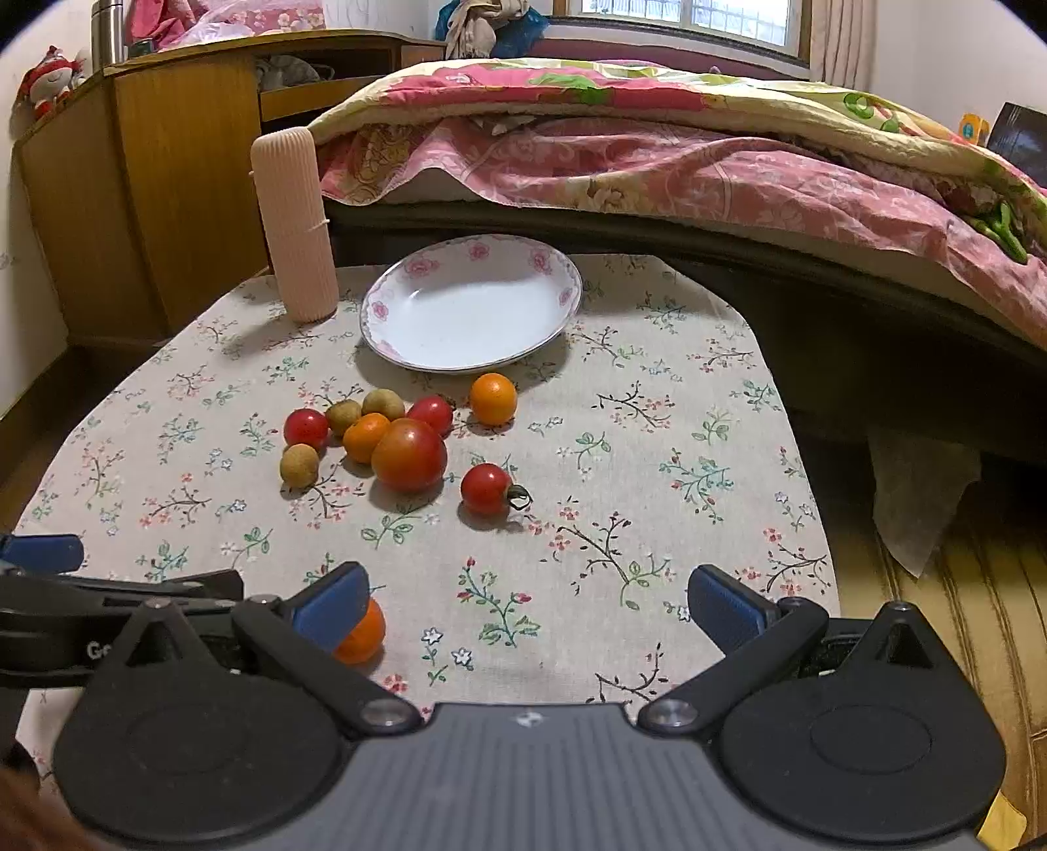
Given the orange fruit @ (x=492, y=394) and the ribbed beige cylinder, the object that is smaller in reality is the orange fruit.
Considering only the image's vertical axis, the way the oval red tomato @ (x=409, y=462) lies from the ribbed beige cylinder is down.
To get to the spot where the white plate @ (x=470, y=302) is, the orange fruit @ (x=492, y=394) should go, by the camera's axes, 1.1 inches to the left, 3.8 inches up and 4.2 inches forward.
